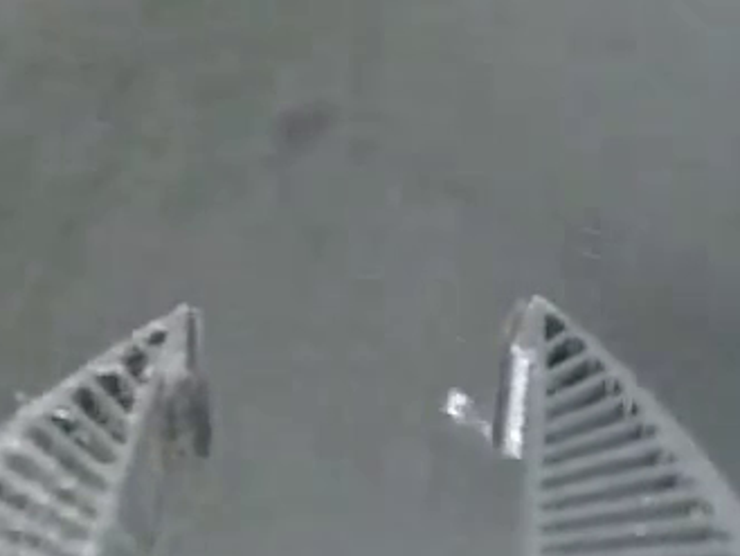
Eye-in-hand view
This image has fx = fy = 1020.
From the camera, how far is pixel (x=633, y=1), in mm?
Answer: 254 millimeters
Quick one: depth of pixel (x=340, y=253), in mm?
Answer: 235 millimeters
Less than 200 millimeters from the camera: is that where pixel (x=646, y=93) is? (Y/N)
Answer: N
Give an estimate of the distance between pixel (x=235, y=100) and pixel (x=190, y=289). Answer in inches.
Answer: 1.8 inches
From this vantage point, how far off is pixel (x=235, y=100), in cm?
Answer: 23.9 centimeters
